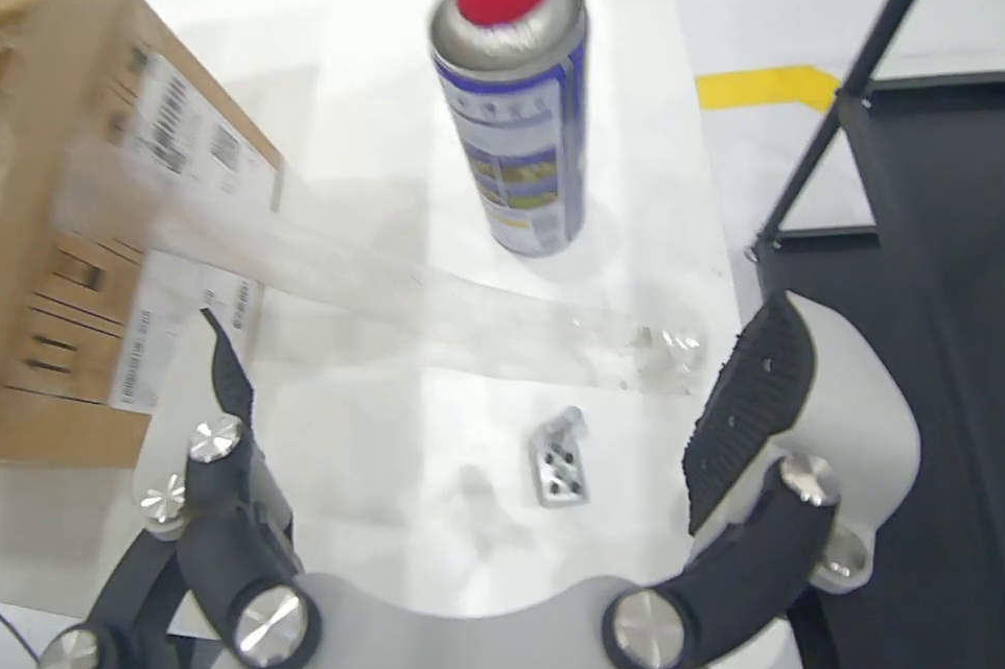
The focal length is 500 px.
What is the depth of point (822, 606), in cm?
6.9
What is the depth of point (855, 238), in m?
0.766
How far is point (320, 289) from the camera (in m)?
0.344
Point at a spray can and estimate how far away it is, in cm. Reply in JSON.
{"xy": [511, 27], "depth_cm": 17.3}
